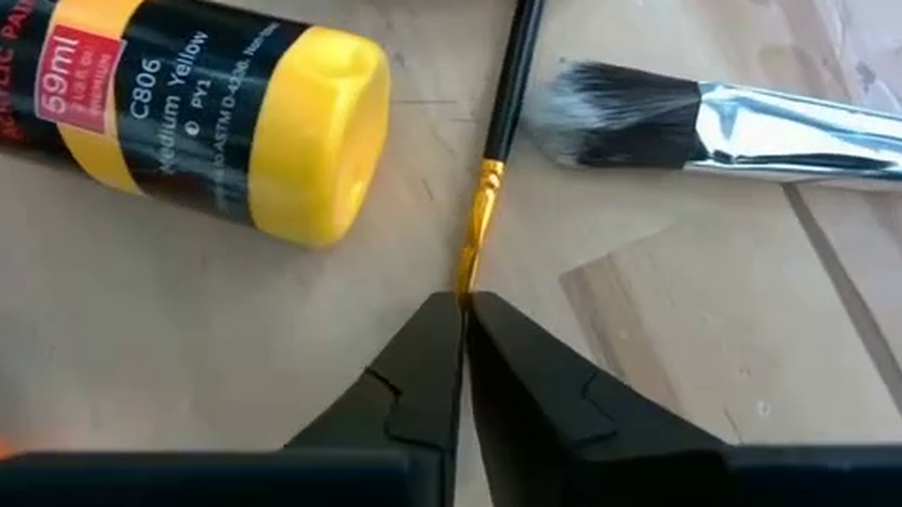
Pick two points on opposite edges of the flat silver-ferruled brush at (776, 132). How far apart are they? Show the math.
Physical span ≈ 1.5 cm
Endpoints: (772, 178), (781, 93)
Span in the image = √((781 - 772)² + (178 - 93)²) = 85 px
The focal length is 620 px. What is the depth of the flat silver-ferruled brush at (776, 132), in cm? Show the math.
Distance = focal length · physical span / span in the image = 620 · 1.5 / 85 = 10.9 cm
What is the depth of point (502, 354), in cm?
8.6
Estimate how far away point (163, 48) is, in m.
0.09
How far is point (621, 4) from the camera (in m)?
0.12
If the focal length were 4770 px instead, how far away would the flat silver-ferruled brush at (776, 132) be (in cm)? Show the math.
Distance = focal length · physical span / span in the image = 4770 · 1.5 / 85 = 84.2 cm
